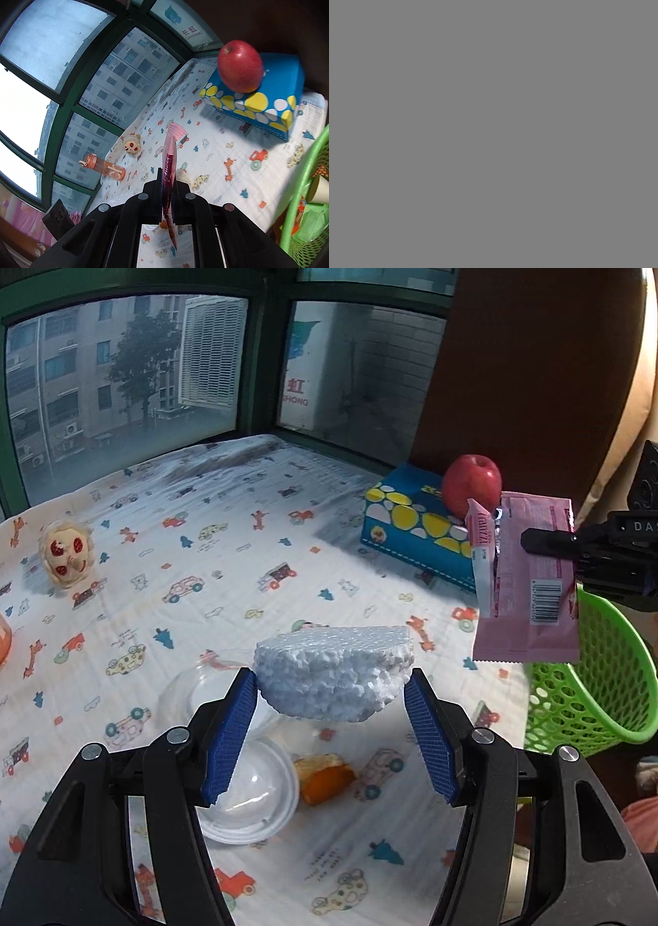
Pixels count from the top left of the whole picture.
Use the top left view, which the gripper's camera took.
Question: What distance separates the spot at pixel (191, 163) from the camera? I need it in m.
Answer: Roughly 0.33 m.

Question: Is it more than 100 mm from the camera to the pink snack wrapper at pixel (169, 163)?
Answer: No

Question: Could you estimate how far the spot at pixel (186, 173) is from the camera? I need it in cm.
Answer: 32 cm, roughly.

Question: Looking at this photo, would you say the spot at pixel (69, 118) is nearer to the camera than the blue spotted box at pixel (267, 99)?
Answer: No

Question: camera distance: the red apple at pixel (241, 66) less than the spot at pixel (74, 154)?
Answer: Yes

